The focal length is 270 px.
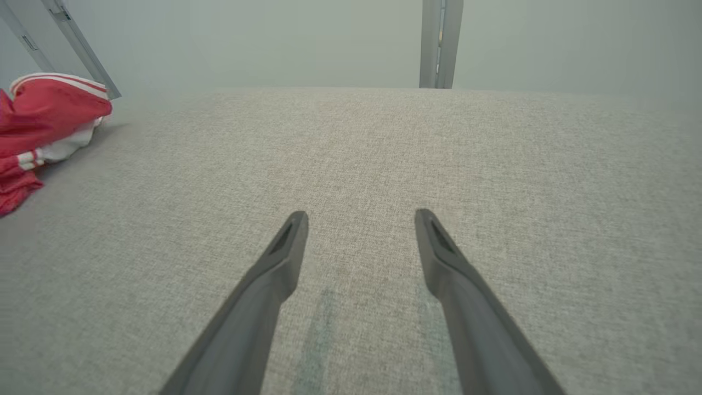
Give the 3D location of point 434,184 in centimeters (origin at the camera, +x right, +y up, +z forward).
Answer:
(5.6, 0.8, 18.1)

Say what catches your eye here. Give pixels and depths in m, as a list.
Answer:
- post [446,44]: 0.554 m
- garment [50,109]: 0.249 m

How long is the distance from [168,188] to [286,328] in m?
0.160

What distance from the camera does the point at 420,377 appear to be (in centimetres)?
10.6

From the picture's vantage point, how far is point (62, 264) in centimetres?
17.2

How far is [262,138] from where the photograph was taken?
25.4 centimetres

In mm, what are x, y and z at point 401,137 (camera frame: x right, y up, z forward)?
(43, 49, 229)

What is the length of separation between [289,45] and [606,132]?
24.57 inches

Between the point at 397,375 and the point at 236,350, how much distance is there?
7.5 centimetres

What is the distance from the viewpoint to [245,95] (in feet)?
1.205

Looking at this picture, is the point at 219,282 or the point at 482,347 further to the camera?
the point at 219,282

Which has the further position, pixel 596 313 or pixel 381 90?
pixel 381 90

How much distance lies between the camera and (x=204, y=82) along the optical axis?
76.3cm

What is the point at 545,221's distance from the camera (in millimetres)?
150

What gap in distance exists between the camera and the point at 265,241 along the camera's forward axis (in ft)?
0.532

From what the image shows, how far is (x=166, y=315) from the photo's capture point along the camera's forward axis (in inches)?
5.40

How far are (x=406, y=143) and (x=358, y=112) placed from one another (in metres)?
0.081
